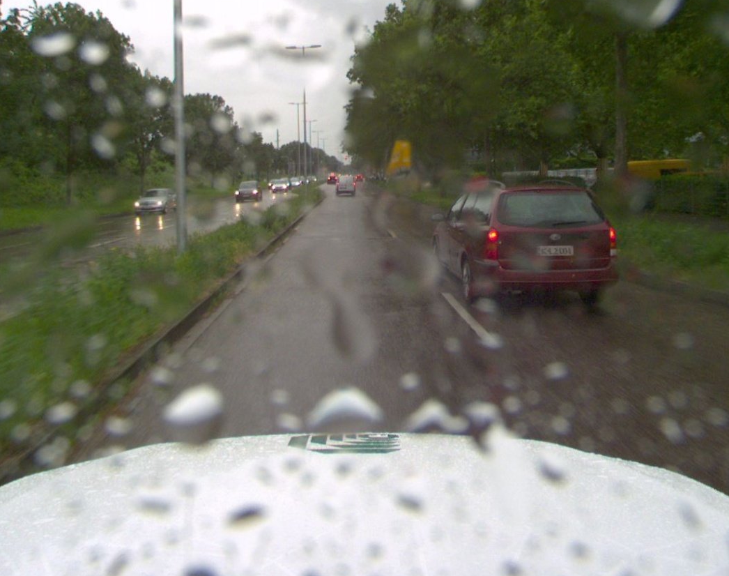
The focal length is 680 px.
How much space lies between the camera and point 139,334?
5.91 meters

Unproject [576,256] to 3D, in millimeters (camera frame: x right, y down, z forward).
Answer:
(2194, -345, 7216)

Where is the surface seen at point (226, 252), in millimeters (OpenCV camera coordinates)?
(-2064, -532, 9888)

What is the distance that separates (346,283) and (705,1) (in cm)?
905

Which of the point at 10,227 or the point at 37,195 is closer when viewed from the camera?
the point at 10,227

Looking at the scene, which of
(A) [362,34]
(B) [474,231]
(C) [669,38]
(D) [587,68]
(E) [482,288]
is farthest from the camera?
(A) [362,34]

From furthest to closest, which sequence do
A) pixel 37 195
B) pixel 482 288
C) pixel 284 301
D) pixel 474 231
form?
pixel 37 195, pixel 284 301, pixel 482 288, pixel 474 231

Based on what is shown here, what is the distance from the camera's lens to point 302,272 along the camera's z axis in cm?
1143

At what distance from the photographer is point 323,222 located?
76.7 ft

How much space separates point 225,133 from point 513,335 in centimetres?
6587

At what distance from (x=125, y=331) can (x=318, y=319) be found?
2.57 m

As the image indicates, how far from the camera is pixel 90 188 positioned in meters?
51.1

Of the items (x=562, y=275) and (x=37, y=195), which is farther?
(x=37, y=195)

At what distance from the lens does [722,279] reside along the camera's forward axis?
354 inches

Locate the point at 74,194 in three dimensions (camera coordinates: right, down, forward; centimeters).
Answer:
(-2061, -646, 4650)

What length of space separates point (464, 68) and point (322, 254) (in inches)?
701

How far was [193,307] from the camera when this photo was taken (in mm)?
7495

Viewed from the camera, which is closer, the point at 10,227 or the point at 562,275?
the point at 562,275

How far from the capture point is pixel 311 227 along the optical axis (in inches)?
795

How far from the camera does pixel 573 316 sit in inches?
288

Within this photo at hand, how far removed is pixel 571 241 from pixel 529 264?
0.51m

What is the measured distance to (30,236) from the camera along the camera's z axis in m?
27.9

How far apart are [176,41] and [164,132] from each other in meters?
45.8
